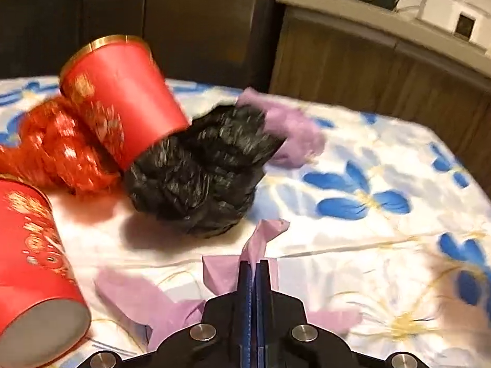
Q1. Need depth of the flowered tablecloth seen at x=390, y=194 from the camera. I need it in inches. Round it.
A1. 11 in

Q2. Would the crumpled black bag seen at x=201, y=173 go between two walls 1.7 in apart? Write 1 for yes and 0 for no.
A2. 0

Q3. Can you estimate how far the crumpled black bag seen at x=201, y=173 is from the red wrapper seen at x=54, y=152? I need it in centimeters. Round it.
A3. 10 cm

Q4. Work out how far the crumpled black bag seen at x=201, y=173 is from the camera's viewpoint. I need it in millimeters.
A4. 171 mm

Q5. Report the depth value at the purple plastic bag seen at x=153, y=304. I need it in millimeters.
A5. 143 mm

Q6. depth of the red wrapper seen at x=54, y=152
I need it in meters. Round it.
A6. 0.17 m

